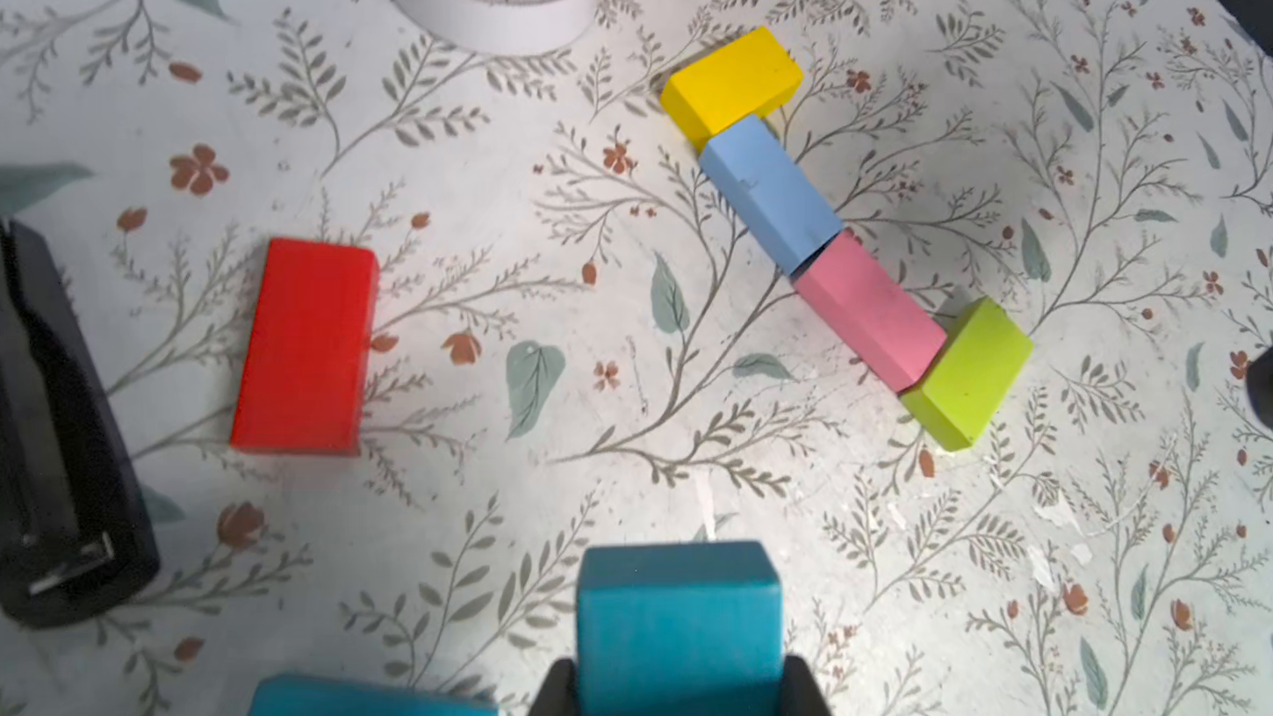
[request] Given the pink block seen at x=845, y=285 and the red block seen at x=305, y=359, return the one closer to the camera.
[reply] the red block
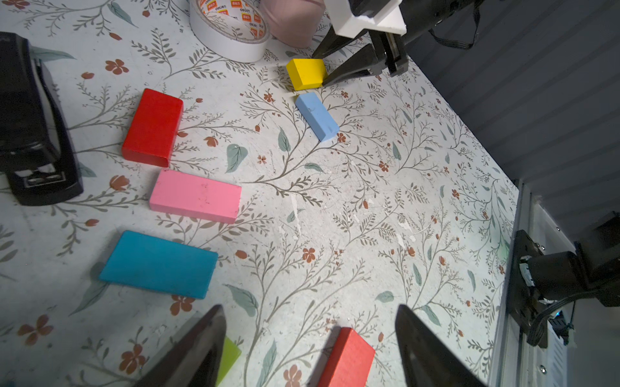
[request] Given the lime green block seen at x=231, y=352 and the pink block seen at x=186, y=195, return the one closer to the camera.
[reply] the lime green block
